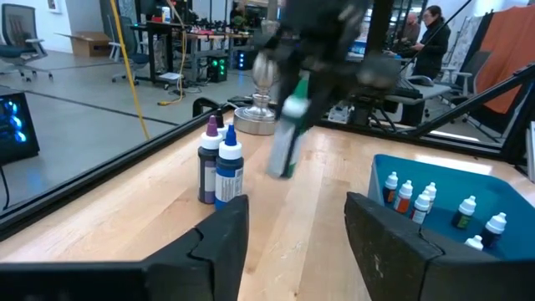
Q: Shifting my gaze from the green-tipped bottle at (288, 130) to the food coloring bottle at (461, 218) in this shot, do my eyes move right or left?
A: right
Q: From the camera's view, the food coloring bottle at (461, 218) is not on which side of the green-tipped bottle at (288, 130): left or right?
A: left
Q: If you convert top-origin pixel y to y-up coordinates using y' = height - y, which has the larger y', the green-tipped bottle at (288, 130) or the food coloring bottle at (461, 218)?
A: the green-tipped bottle
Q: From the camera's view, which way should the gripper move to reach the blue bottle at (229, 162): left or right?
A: left
